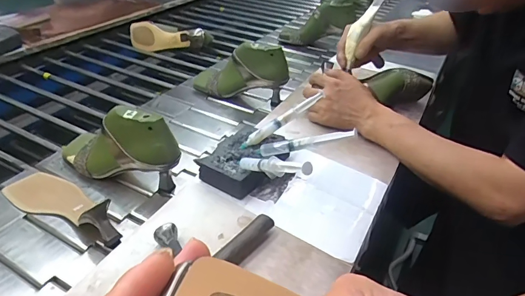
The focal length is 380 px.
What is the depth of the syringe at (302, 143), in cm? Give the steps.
Edges: (259, 152), (357, 133)
True size across the view ≈ 13.6 cm
Apparent size = sqrt((357 - 259)^2 + (152 - 133)^2) = 100 px
Distance = focal length * true size / apparent size = 380 * 13.6 / 100 = 51.7 cm
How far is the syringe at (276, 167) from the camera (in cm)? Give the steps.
Edges: (240, 168), (312, 164)
True size across the view ≈ 8.9 cm
Apparent size = sqrt((312 - 240)^2 + (168 - 164)^2) = 72 px
Distance = focal length * true size / apparent size = 380 * 8.9 / 72 = 47.0 cm
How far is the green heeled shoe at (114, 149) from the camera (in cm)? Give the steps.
Edges: (69, 142), (178, 163)
True size across the view ≈ 17.8 cm
Apparent size = sqrt((178 - 69)^2 + (163 - 142)^2) = 111 px
Distance = focal length * true size / apparent size = 380 * 17.8 / 111 = 60.9 cm
